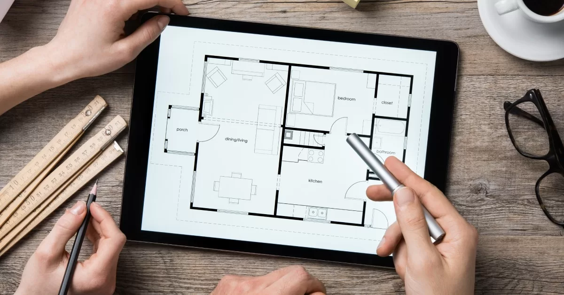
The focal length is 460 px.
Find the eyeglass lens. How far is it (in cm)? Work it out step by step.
Position in the image: (529, 131)
Opposite edges: (518, 104), (538, 156)
Size in the image = √((538 - 518)² + (156 - 104)²) = 56 px
True size ≈ 5.6 cm
Distance from the camera = focal length · true size / size in the image = 460 · 5.6 / 56 = 46.0 cm
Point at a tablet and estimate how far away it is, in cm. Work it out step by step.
Position in the image: (278, 135)
Opposite edges: (126, 163), (450, 106)
Size in the image = √((450 - 126)² + (163 - 106)²) = 329 px
True size ≈ 32.4 cm
Distance from the camera = focal length · true size / size in the image = 460 · 32.4 / 329 = 45.3 cm
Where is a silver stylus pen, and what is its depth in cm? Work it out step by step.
Position in the image: (389, 180)
Opposite edges: (349, 135), (442, 236)
Size in the image = √((442 - 349)² + (236 - 135)²) = 137 px
True size ≈ 11.0 cm
Distance from the camera = focal length · true size / size in the image = 460 · 11.0 / 137 = 36.9 cm
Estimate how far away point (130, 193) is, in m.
0.452
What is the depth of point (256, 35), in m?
0.453
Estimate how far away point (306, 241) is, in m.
0.454
